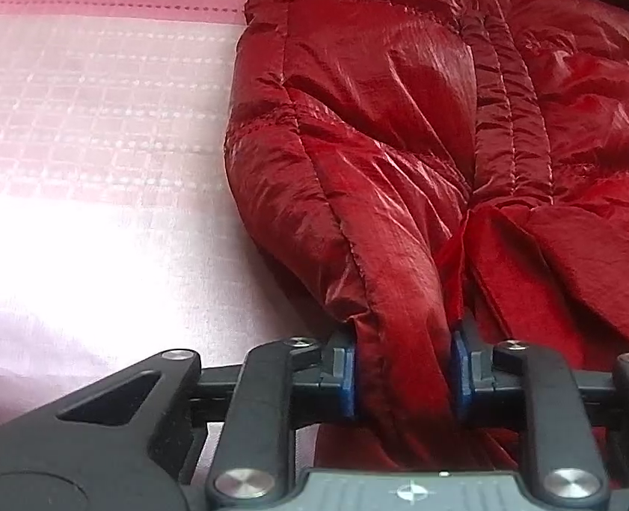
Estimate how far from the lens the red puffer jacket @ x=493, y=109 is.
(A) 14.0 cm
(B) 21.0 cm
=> (B)
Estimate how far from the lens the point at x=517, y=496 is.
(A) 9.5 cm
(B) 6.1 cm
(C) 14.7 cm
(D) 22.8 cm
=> (B)
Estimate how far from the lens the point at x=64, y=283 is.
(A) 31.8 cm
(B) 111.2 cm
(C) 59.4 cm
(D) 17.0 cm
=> (D)
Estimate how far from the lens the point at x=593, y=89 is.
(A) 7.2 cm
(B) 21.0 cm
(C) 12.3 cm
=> (B)
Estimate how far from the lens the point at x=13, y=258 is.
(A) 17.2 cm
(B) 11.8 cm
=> (A)
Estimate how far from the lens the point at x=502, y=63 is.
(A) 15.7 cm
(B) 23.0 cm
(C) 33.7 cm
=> (B)
